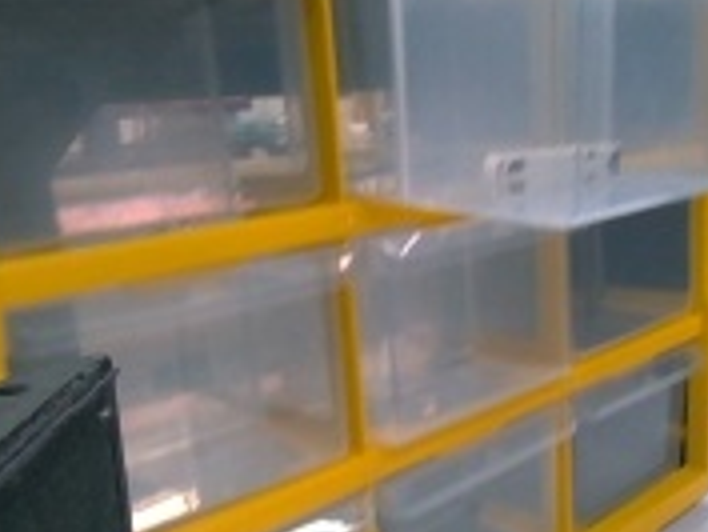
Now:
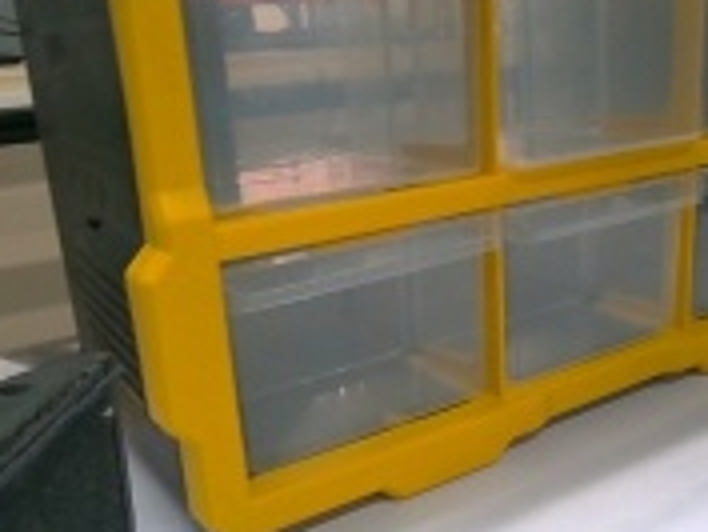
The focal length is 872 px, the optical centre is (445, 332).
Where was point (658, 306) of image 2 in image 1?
[540, 522]
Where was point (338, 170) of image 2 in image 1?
[199, 489]
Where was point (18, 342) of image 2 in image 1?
out of view
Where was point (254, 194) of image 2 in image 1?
out of view
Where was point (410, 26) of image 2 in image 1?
[267, 329]
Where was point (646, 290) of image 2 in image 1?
[527, 516]
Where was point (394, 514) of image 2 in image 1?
out of view
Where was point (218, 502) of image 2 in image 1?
out of view
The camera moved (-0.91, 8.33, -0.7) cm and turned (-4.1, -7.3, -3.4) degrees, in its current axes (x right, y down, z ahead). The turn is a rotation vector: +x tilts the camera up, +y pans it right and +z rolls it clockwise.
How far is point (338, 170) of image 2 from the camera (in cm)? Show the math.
In image 1: (199, 489)
Lens distortion: small
With the camera's turn undone = (199, 489) rotated by (4.1, 7.3, 3.4) degrees = (310, 411)
Disparity in y = 411 - 170 = 241 px
Pixels from centre = 411 - 332 = 79 px
Depth = (focal length * move down - pixels from centre * move ahead) / disparity = (872 * 8.33 - 79 * (-0.7)) / 241 = (7263.76 - (-55.3)) / 241 = 7319.06 / 241 = 30.4 cm
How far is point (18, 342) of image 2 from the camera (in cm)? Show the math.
In image 1: out of view, so can't triangulate
Depth by eye: about 137.4 cm
